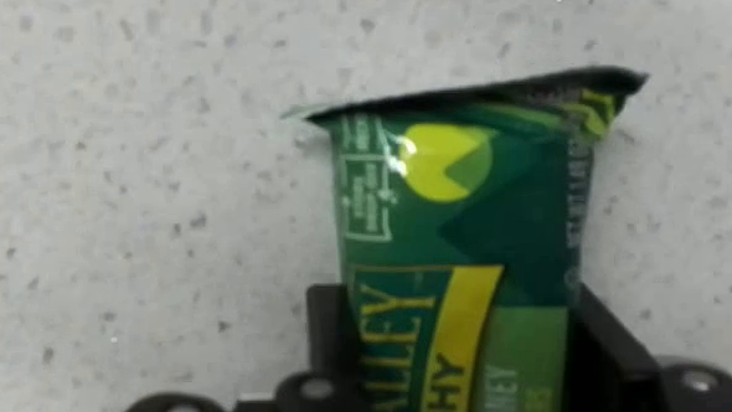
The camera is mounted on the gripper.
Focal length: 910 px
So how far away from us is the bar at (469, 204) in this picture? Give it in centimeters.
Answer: ~14.5 centimeters
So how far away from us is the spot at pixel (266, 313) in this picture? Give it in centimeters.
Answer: ~17.9 centimeters
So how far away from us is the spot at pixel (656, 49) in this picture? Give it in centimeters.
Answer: ~17.1 centimeters
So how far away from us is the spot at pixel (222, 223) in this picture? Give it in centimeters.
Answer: ~17.5 centimeters
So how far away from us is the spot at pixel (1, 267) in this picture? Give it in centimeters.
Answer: ~17.6 centimeters
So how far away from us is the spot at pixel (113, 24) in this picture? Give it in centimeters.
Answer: ~16.8 centimeters
